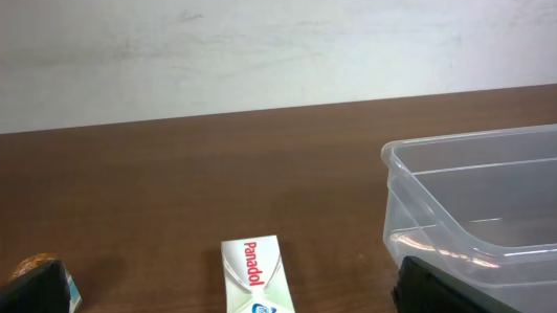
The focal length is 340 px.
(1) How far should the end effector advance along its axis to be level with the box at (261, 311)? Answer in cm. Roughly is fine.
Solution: about 10cm
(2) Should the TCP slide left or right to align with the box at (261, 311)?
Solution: right
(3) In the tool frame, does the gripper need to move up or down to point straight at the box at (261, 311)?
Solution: down
